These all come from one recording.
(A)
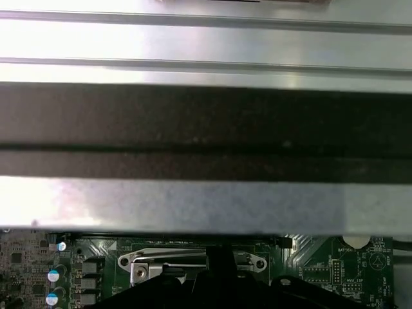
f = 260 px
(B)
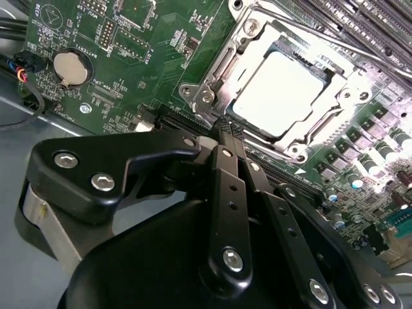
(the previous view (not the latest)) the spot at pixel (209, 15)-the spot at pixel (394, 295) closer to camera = spot at pixel (394, 295)
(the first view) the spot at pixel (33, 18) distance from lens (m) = 0.209
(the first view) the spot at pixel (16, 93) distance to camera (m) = 0.033
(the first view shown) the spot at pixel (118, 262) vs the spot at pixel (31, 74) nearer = spot at pixel (118, 262)
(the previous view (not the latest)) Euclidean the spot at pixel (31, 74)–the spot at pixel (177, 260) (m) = 0.190
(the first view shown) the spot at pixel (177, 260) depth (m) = 0.174
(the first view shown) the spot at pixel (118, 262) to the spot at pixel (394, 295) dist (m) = 0.196
